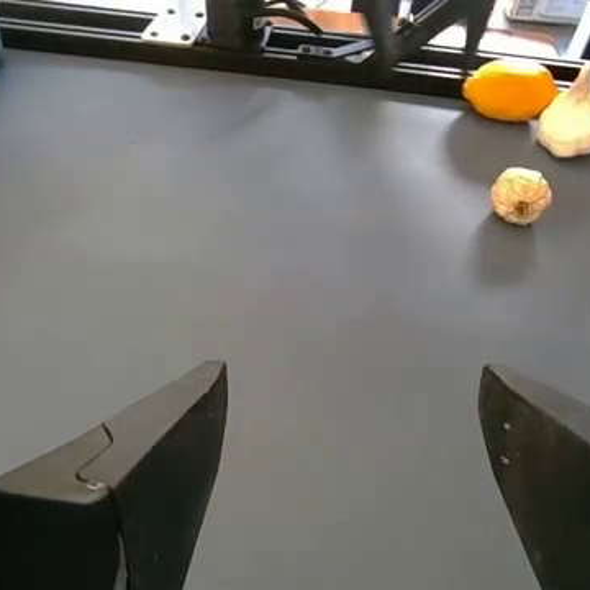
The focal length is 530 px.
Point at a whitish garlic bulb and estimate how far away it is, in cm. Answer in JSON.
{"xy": [520, 194], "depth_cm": 36.3}
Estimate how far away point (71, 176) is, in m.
0.390
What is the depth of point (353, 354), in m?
0.301
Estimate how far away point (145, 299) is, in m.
0.318
